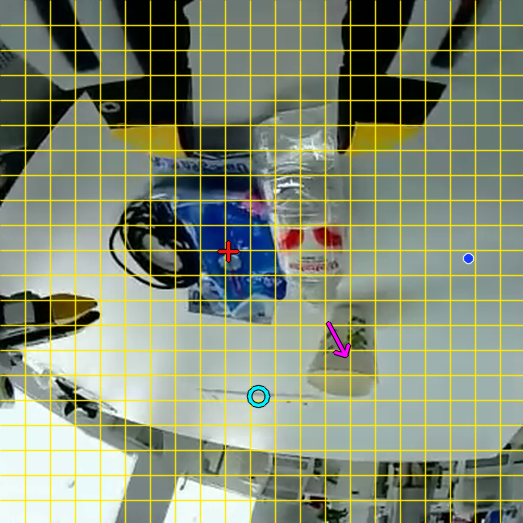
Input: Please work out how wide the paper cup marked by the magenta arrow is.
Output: Approx. 6.0 cm
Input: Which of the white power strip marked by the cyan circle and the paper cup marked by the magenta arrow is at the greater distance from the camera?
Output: The white power strip
